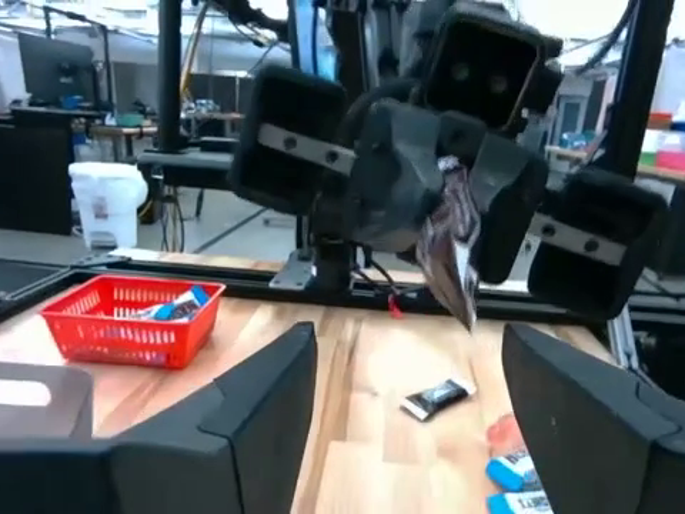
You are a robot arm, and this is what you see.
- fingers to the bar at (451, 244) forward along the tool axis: 2.7 cm
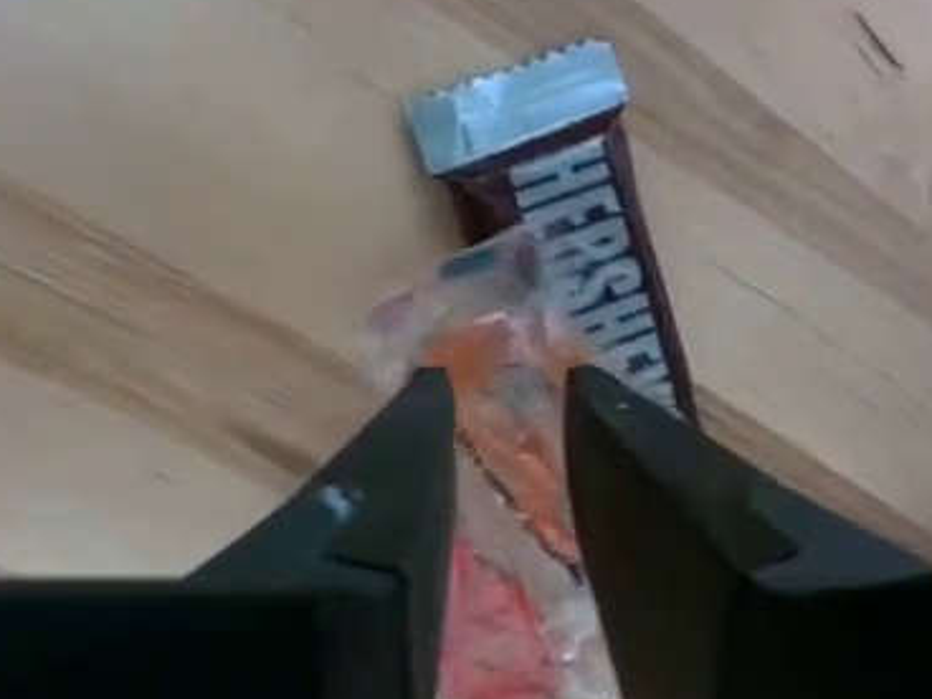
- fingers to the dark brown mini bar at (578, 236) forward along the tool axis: 2.3 cm
